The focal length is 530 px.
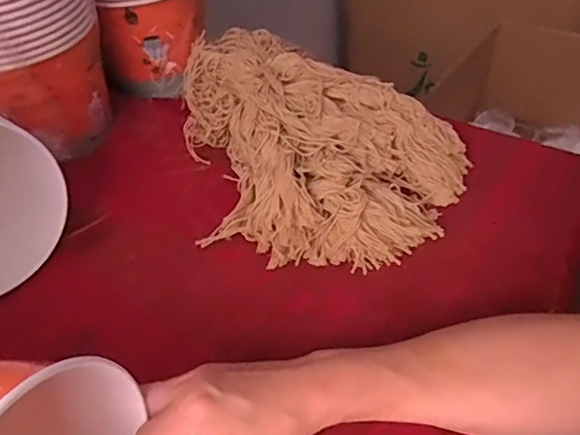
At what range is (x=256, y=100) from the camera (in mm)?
541

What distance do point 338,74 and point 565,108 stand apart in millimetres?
860

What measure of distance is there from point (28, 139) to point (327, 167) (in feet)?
0.86

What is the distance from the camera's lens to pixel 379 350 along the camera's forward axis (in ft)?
1.16

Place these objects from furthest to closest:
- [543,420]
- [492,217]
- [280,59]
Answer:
[280,59], [492,217], [543,420]

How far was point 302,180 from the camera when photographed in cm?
49.8

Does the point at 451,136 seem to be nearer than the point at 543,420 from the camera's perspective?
No

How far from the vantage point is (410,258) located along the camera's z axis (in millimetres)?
476

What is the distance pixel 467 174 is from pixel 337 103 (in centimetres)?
15.2

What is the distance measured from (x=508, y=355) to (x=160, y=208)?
356 millimetres

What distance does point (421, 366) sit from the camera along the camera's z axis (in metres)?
0.34

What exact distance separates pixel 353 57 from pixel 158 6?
1.38 m

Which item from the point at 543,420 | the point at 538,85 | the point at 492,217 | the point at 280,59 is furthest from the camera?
the point at 538,85

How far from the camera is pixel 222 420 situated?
313 mm

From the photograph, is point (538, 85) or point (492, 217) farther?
point (538, 85)

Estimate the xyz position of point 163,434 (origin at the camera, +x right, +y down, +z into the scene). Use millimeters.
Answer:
(-77, 132, 321)

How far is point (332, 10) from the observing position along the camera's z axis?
1.74 metres

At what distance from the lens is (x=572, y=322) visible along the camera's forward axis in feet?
1.16

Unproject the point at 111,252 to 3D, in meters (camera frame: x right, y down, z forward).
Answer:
(-0.171, 0.034, 0.506)

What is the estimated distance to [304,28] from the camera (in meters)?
1.94

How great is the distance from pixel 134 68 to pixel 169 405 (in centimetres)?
46.2

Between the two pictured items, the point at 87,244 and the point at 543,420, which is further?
the point at 87,244

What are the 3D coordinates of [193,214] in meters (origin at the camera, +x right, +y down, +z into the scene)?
(-0.099, -0.003, 0.539)
